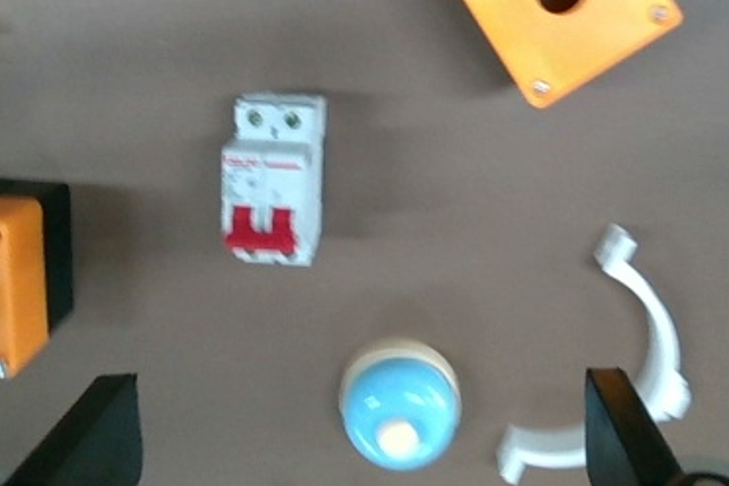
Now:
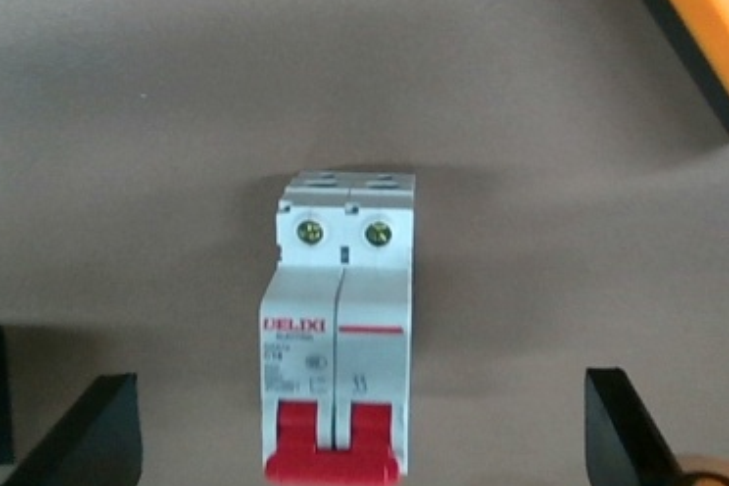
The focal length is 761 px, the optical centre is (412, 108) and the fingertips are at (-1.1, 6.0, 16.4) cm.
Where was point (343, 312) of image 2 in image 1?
[268, 156]
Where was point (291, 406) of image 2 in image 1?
[239, 208]
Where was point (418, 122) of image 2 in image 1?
[327, 64]
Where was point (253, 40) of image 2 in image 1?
[229, 11]
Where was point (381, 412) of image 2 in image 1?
[288, 213]
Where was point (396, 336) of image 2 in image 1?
[298, 171]
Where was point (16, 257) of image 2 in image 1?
[80, 140]
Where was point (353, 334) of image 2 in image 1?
[274, 169]
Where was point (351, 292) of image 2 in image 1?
[275, 148]
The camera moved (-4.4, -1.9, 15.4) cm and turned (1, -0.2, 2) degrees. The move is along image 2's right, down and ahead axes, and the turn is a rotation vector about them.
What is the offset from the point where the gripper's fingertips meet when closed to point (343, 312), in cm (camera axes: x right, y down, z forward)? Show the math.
Match in image 1: (268, 156)
Lens distortion: small
With the camera's turn undone = (268, 156) rotated by (-1, 0.2, -2) degrees = (273, 174)
Parallax in y = 174 - 312 = -138 px
Pixels from centre = 174 - 108 = 66 px
Depth = (focal length * move down - pixels from centre * move ahead) / parallax = (761 * (-1.9) - 66 * 15.4) / (-138) = (-1445.9 - 1016.4) / (-138) = -2462.3 / (-138) = 17.8 cm
Right of the camera = (x - centre x) * depth / focal length = (343 - 412) * 17.8 / 761 = -1.6 cm
Down from the camera = (y - centre y) * depth / focal length = (312 - 108) * 17.8 / 761 = 4.8 cm
Offset = (right, down, depth) - fingertips = (-1.6, 4.8, 17.8) - (-1.1, 6.0, 16.4) = (-0.5, -1.2, 1.4) cm
Between the fingers? no
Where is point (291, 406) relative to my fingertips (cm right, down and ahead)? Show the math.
Match in image 1: (239, 208)
Lens distortion: small
With the camera's turn undone = (239, 208) rotated by (-1, 0.2, -2) degrees = (245, 227)
Parallax in y = 227 - 406 = -179 px
Pixels from centre = 227 - 108 = 119 px
Depth = (focal length * move down - pixels from centre * move ahead) / parallax = (761 * (-1.9) - 119 * 15.4) / (-179) = (-1445.9 - 1832.6) / (-179) = -3278.5 / (-179) = 18.3 cm
Right of the camera = (x - centre x) * depth / focal length = (291 - 412) * 18.3 / 761 = -2.9 cm
Down from the camera = (y - centre y) * depth / focal length = (406 - 108) * 18.3 / 761 = 7.2 cm
Offset = (right, down, depth) - fingertips = (-2.9, 7.2, 18.3) - (-1.1, 6.0, 16.4) = (-1.8, 1.2, 1.9) cm
Between the fingers? no
